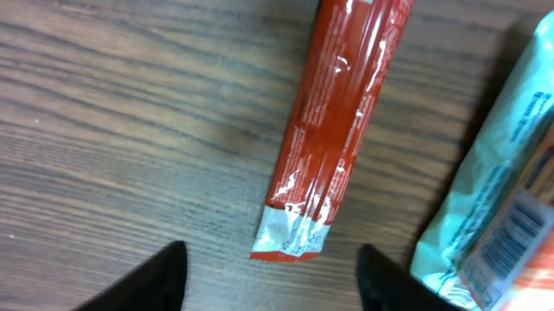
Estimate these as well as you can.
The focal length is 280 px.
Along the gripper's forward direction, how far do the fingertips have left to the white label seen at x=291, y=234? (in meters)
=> 0.027 meters
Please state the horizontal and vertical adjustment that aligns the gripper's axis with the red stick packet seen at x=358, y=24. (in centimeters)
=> 2.7 centimeters to the right, then 7.2 centimeters up
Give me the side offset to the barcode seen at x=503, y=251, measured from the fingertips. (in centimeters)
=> 7.6 centimeters to the right
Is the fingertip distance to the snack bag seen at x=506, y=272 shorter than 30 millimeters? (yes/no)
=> no
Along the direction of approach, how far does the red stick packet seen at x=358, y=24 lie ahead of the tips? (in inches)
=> 1.1 inches
